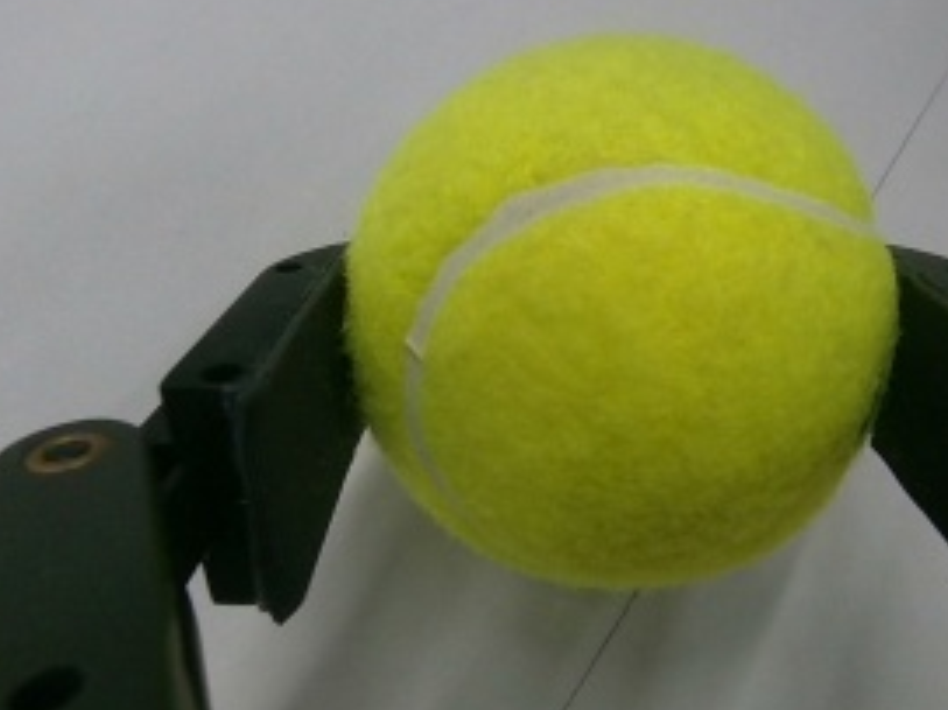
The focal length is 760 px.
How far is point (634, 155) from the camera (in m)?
0.077
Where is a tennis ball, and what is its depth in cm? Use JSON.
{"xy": [620, 313], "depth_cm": 7.5}
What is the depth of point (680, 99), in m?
0.081
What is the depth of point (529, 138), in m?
0.080
